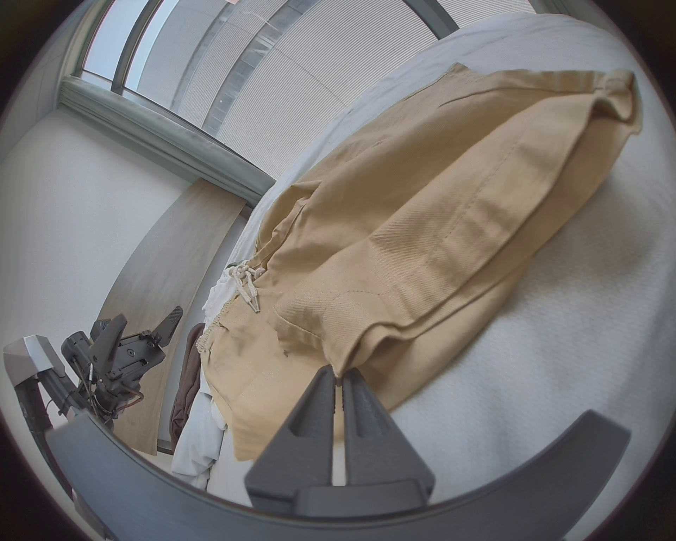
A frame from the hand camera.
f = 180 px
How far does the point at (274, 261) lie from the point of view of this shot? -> About 22.3 cm
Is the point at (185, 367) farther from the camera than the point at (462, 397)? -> Yes
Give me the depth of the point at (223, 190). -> About 110.1 cm
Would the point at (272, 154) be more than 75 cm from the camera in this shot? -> Yes
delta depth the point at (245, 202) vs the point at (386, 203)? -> About 108.4 cm
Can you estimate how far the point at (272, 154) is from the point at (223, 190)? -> About 43.6 cm
